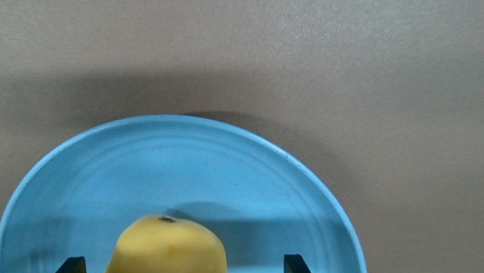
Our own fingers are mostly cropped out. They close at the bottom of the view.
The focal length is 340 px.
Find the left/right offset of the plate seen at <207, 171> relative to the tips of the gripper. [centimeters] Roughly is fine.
right 1 centimeter
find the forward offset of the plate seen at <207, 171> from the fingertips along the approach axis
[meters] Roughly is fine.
approximately 0.02 meters
